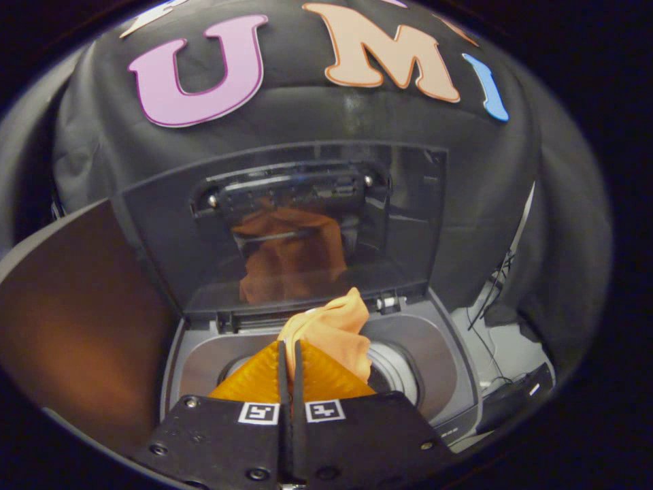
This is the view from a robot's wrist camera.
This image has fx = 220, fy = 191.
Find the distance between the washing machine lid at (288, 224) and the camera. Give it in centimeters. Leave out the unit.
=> 21.8
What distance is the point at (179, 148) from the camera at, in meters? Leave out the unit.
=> 0.331
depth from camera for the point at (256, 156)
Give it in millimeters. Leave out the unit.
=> 178
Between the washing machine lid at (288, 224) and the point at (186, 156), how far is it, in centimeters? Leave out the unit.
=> 32.0
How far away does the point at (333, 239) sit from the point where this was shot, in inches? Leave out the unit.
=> 9.5
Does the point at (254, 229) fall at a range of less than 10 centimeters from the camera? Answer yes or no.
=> No
